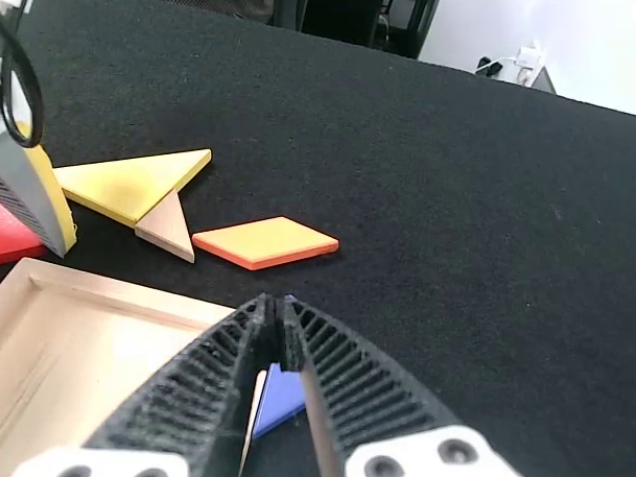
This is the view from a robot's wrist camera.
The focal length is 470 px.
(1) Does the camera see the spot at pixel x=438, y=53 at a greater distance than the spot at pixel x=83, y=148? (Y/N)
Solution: Y
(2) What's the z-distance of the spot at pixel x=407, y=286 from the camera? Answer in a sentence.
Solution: The distance between the lens and the spot at pixel x=407, y=286 is 24.4 cm.
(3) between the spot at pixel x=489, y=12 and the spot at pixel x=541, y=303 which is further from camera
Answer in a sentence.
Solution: Out of the spot at pixel x=489, y=12 and the spot at pixel x=541, y=303, the one further from the camera is the spot at pixel x=489, y=12.
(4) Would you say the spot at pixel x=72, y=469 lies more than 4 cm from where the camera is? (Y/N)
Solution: Y
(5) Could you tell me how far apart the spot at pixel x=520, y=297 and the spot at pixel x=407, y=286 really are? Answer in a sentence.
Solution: The estimated distance from the spot at pixel x=407, y=286 to the spot at pixel x=520, y=297 is 6.0 cm.
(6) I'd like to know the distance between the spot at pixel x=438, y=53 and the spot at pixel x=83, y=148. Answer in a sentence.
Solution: The spot at pixel x=438, y=53 and the spot at pixel x=83, y=148 are 116.2 cm apart.
